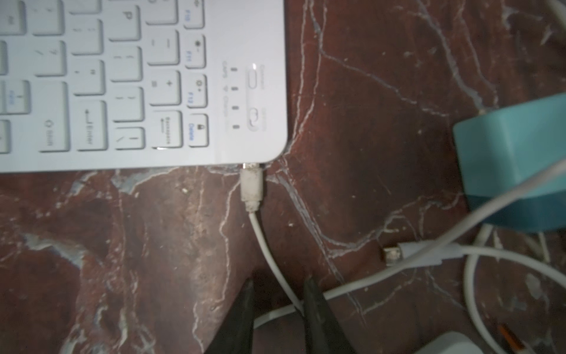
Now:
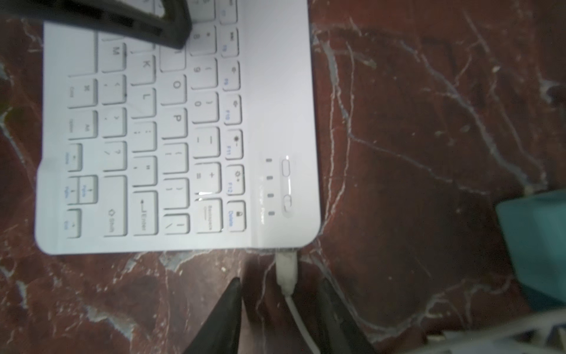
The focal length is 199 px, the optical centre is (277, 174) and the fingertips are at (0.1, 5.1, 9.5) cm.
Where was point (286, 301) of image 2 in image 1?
[249, 218]
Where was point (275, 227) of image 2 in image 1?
[239, 141]
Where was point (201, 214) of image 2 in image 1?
[158, 127]
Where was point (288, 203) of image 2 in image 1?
[254, 116]
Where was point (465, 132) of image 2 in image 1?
[432, 54]
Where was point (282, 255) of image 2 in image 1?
[247, 171]
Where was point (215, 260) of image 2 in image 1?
[175, 180]
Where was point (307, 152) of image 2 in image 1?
[275, 62]
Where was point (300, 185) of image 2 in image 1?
[268, 98]
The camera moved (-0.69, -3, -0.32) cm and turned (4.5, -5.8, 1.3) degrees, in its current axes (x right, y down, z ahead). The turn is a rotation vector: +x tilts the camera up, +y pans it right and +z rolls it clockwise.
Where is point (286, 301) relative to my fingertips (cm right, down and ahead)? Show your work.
Match in image 1: (249, 218)
Lens distortion: small, but non-square pixels can throw off triangulation
Depth by eye ~ 9.9 cm
Right of the camera ~ 0.4 cm
Down from the camera ~ 5.9 cm
From the fingertips = (right, down, depth) - fingertips = (0.4, 5.9, 9.9) - (0.1, 5.1, 9.5) = (0.3, 0.8, 0.4) cm
Would the fingertips close on that exact spot? yes
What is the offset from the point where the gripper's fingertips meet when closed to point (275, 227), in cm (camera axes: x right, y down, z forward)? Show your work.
Match in image 1: (239, 141)
Lens distortion: small, but non-square pixels can throw off triangulation
Depth by eye ~ 9.5 cm
Right of the camera = (x - centre x) * depth / focal length = (275 - 277) * 9.5 / 199 = -0.1 cm
Down from the camera = (y - centre y) * depth / focal length = (227 - 174) * 9.5 / 199 = 2.5 cm
From the fingertips = (right, down, depth) - fingertips = (-0.1, 2.5, 9.5) - (0.1, 5.1, 9.5) = (-0.2, -2.6, 0.0) cm
Would the fingertips close on that exact spot? no
